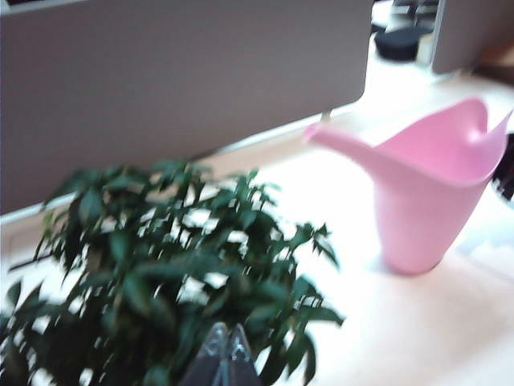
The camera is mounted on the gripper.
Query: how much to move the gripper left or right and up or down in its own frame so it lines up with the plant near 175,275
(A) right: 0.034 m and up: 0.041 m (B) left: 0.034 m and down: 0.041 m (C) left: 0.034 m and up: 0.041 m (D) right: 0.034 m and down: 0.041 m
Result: (B) left: 0.034 m and down: 0.041 m
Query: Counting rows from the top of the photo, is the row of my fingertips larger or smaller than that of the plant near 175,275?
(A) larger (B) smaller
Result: (A) larger
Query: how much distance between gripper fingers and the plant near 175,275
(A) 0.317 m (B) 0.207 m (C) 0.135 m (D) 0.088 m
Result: (D) 0.088 m
